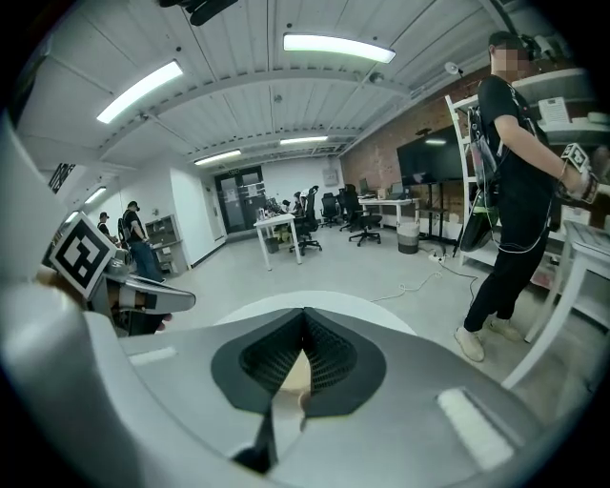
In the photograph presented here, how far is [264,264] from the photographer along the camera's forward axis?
2.430 meters

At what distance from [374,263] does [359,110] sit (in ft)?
10.590

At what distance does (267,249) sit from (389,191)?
2.985 meters

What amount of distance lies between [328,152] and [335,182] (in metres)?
1.101

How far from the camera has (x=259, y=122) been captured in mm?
2509

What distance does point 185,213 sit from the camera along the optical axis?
9.210ft

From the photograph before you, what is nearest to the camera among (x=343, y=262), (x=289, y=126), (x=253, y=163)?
(x=343, y=262)

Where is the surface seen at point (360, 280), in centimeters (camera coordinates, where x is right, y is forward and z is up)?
(61.2, 149.2, -47.4)

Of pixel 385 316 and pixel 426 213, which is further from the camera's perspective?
pixel 426 213

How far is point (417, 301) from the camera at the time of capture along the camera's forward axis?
974 mm

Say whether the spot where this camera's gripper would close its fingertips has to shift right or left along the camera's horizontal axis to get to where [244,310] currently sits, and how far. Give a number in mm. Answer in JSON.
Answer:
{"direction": "left", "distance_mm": 174}

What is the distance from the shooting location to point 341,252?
2378 mm

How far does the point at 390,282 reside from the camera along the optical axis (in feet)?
4.354

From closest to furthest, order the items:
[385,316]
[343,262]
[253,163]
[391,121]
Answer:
[385,316] < [343,262] < [391,121] < [253,163]

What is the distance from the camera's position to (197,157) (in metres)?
2.879

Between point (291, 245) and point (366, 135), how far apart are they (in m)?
3.421

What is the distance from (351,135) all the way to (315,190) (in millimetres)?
2405

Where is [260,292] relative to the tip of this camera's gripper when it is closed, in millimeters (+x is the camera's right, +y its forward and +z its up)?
(-522, 1507, -596)

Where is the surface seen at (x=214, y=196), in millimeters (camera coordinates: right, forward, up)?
(-3155, 4469, 1430)

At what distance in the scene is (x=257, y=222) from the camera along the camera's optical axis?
6.952 feet

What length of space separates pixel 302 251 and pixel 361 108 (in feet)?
10.830

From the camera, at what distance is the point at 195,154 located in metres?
2.848

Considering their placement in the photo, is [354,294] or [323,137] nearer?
[354,294]

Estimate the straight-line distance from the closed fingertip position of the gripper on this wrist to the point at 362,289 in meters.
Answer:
1.445

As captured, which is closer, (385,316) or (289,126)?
(385,316)

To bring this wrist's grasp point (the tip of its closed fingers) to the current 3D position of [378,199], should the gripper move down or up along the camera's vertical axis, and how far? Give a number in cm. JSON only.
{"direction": "up", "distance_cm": 90.3}

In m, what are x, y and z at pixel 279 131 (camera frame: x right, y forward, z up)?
(-0.627, 3.060, 2.636)
